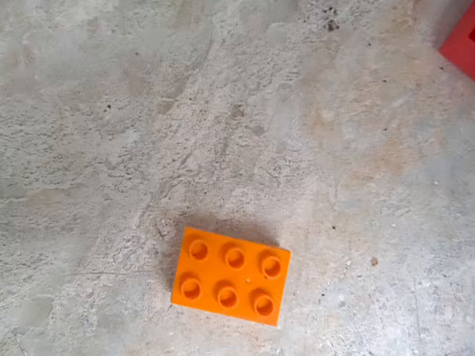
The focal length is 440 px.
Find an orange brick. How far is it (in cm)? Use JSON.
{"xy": [231, 273], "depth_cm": 18.9}
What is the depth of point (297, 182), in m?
0.21
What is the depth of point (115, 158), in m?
0.21
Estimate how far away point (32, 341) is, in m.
0.20
